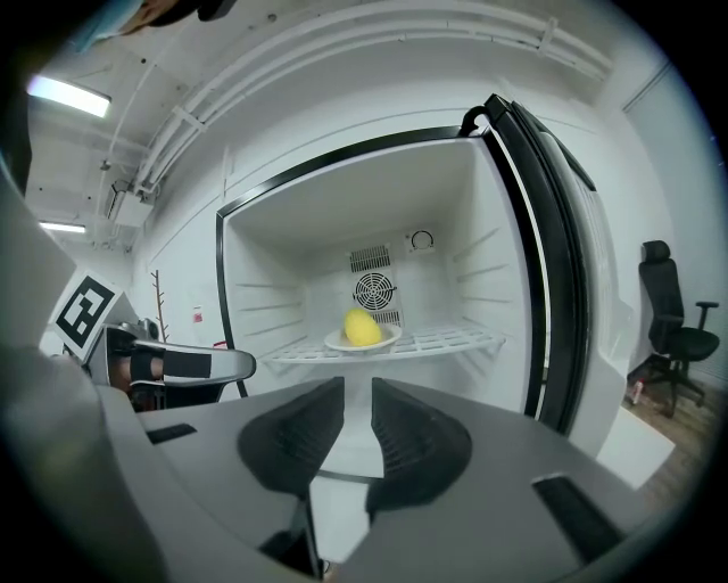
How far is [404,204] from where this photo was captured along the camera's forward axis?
26.8 centimetres

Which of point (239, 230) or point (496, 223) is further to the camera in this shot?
point (239, 230)

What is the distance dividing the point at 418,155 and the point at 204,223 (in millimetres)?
1843

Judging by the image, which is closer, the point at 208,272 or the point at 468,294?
the point at 468,294

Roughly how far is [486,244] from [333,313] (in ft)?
1.08

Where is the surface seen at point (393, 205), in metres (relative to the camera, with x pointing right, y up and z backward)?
(0.057, 0.146, -0.270)

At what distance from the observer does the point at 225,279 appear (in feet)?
0.73

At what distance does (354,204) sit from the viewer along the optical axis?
0.26m

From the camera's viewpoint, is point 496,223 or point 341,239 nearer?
point 496,223

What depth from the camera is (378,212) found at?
290mm

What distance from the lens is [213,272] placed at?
1003 millimetres

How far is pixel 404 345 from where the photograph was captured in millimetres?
227

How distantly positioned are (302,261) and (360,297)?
17.4 cm

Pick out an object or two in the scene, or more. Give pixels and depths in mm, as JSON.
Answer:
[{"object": "corn", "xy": [361, 327], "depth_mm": 221}]

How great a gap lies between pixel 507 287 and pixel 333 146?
1230mm

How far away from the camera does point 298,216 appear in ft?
0.88

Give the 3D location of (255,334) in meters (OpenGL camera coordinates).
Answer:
(-0.171, -0.069, -0.254)

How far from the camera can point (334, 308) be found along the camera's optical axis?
1.316ft
